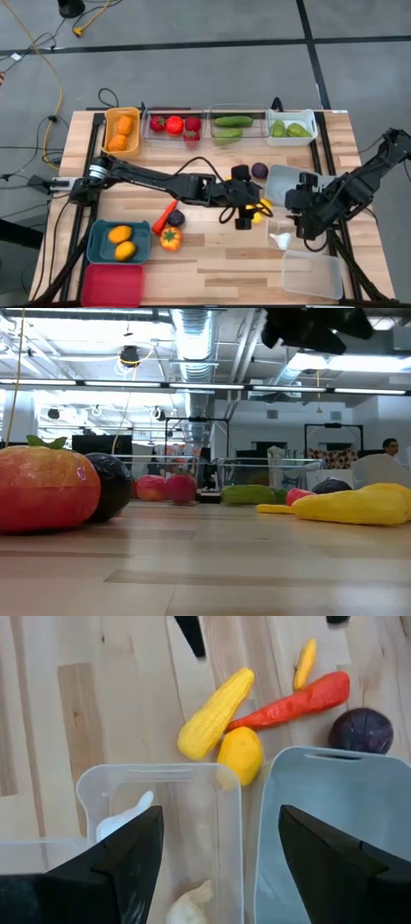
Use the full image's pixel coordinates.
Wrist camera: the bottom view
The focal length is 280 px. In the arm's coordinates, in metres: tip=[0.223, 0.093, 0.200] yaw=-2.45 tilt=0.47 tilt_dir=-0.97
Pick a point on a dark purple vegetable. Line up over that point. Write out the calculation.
Dark purple vegetable: pixel (360, 730)
Where the gripper would land: (196, 808)
Error right in the picture ≈ 0.167 m
Error up in the picture ≈ 0.081 m
Picture right, in the arm's axes = (cos(yaw), sin(yaw)) = (cos(-2.45), sin(-2.45)) = (-0.770, -0.638)
Picture up, in the arm's axes = (-sin(yaw), cos(yaw)) = (0.638, -0.770)
Move = error right · picture right + error up · picture up = 0.167 · (-0.770, -0.638) + 0.081 · (0.638, -0.770) = (-0.077, -0.169) m
Target = tip + move = (0.223, 0.093) + (-0.077, -0.169) = (0.146, -0.076) m
Length of the move = √((-0.077)² + (-0.169)²) = 0.186 m
Lined up to begin with (within 0.02 m)? 0.186 ≥ 0.02, so no
